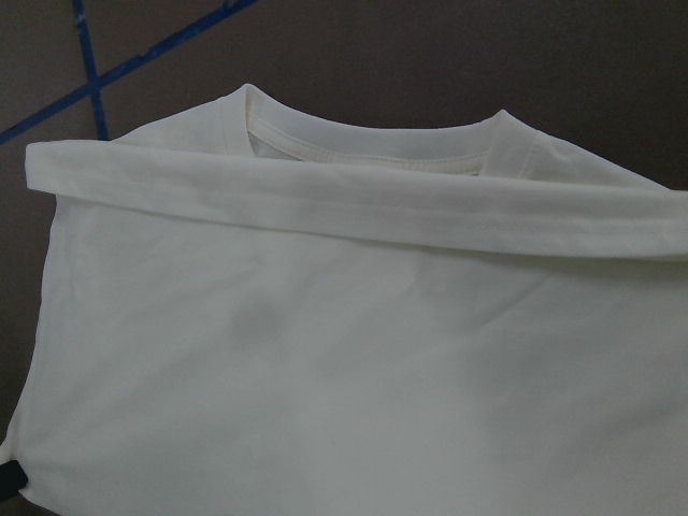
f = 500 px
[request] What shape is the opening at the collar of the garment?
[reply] A wide, shallow curve
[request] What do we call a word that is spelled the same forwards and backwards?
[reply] A word that reads the same in both directions is called a palindrome.
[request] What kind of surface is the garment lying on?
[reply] It lies on a dark brownish surface marked with blue lines.
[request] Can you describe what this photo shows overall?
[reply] A plain white shirt is spread out, with its collar near the top of the view and a long strip of white fabric lying across its upper part. Blue lines cross in the upper left corner, and a small black object shows at the lower left edge.
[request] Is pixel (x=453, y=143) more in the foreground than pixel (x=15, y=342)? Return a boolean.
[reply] true
